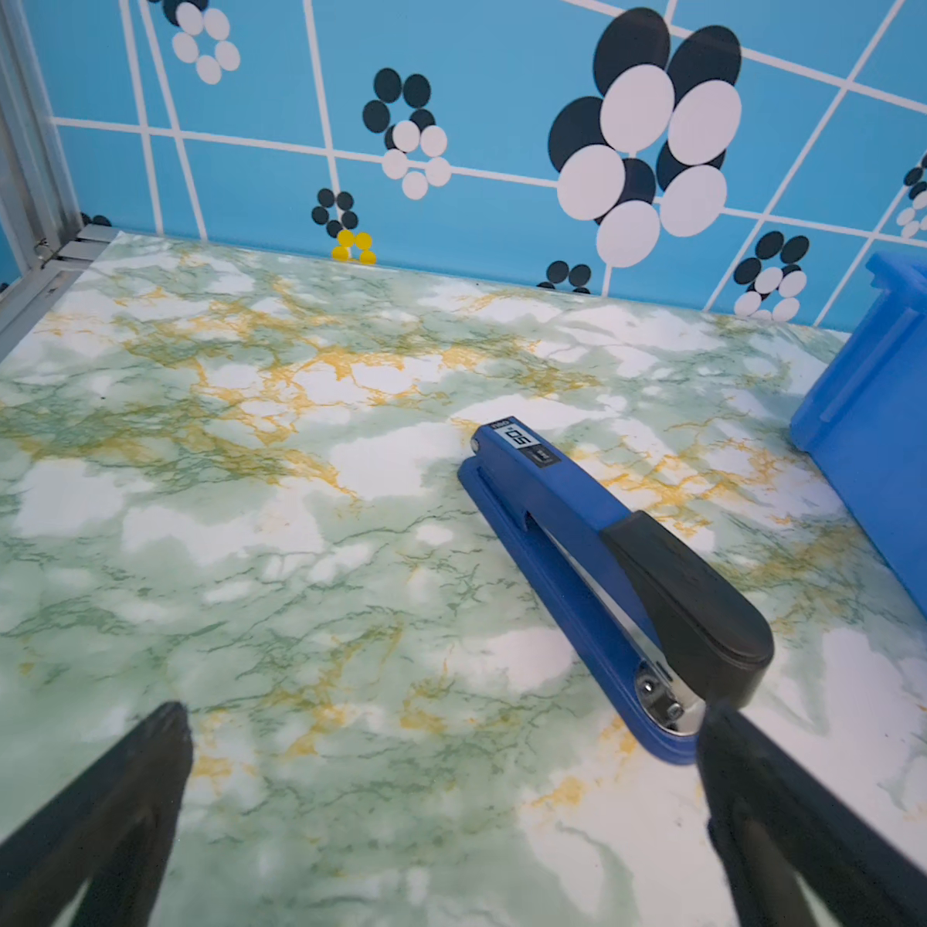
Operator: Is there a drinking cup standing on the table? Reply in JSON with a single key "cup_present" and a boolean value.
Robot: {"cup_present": false}
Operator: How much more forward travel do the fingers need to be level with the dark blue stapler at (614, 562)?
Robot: 0.092 m
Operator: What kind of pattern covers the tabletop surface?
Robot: marble-like veining
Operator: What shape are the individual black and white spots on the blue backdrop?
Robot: round or oval
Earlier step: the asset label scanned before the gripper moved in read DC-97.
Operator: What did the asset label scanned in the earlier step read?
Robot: DC-97
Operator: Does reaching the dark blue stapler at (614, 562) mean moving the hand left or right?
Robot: Right
